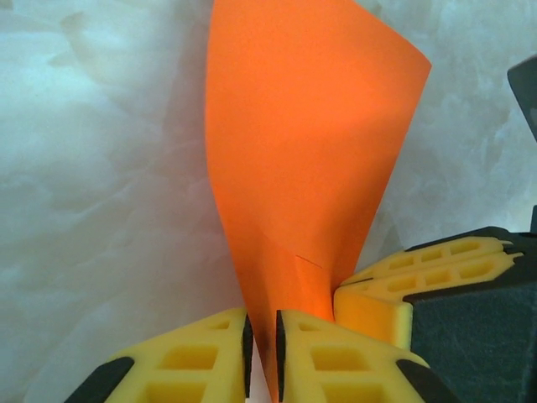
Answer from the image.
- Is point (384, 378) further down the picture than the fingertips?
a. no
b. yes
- b.
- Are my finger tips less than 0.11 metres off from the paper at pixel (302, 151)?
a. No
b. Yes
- b.
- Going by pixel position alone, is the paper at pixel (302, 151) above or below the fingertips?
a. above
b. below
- a.
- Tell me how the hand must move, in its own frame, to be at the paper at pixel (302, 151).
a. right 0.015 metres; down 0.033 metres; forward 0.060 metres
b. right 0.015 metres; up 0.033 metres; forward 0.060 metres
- b.
